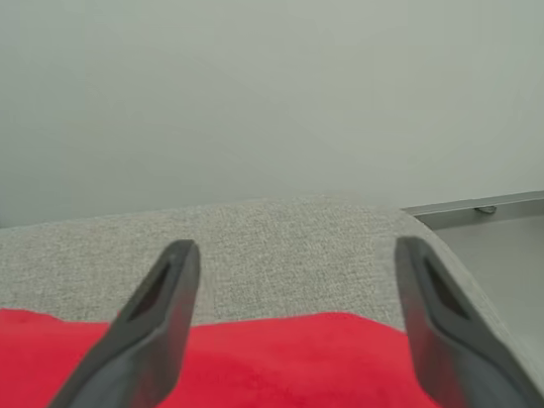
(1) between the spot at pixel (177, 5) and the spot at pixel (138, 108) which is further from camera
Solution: The spot at pixel (138, 108).
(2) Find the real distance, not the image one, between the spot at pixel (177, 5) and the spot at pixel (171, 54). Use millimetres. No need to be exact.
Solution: Approx. 46 mm.
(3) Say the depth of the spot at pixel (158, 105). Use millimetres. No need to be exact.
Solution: Approx. 488 mm.
